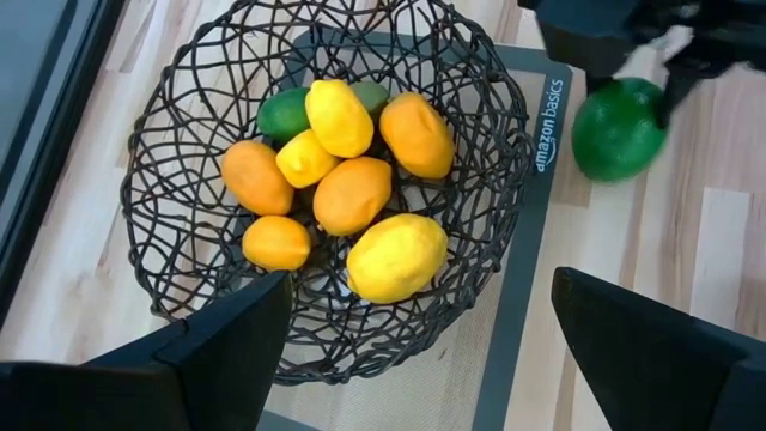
With a dark bar growing down from the image's top, would the yellow lemon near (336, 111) stay uncovered longer than the yellow fruit near (397, 256)?
Answer:
no
Scanning the photo from top to bottom, do you reach the yellow fruit near (397, 256) after the yellow lemon?
Answer:
yes
